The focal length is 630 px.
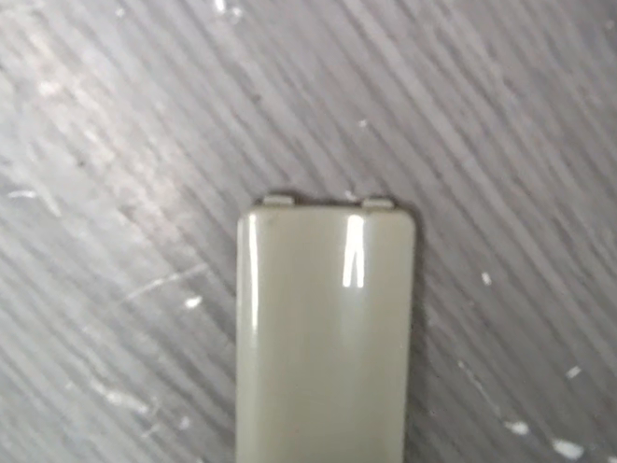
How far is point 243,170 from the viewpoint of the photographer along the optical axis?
0.283 feet

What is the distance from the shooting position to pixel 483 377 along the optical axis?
0.311 feet

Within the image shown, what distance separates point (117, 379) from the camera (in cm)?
9.9

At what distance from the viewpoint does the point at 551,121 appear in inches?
3.21

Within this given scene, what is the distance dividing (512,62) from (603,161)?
0.018 metres

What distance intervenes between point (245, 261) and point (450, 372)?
35mm

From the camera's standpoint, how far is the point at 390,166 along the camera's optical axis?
0.085 meters

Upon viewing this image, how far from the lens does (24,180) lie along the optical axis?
89mm

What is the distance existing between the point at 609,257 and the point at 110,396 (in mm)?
76

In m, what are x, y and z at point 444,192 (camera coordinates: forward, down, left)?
(0.086, -0.005, -0.019)

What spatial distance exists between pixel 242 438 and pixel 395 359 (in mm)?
24

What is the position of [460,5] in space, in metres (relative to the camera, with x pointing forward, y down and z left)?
(0.077, -0.027, -0.019)

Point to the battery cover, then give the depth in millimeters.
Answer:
(323, 363), 87 millimeters

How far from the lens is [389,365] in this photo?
0.087 meters

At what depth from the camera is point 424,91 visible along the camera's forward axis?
3.20 inches
